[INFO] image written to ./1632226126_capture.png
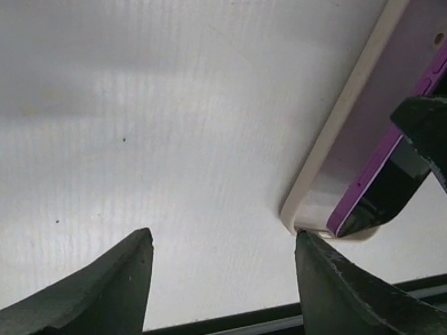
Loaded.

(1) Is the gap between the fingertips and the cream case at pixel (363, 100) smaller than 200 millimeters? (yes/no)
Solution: Yes
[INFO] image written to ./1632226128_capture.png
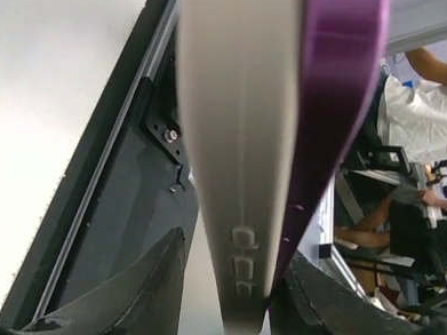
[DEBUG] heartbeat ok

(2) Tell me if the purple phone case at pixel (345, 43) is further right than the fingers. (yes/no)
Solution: Yes
